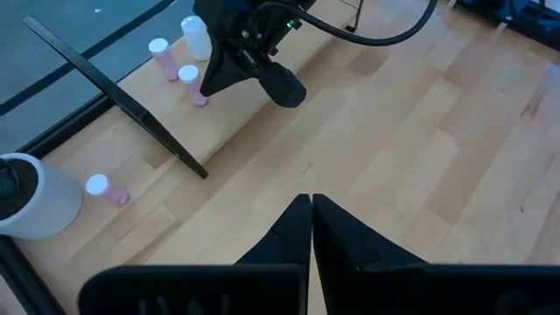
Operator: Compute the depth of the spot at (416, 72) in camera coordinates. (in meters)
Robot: Its depth is about 0.51 m.
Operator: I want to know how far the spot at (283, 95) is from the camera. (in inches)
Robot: It's about 12 in away.
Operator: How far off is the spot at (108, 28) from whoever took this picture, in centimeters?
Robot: 180 cm or so.
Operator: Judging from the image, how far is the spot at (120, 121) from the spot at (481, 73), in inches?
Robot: Just about 25 in.
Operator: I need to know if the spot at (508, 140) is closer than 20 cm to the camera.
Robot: No.
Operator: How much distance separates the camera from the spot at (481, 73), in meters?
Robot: The camera is 0.51 m from the spot at (481, 73).
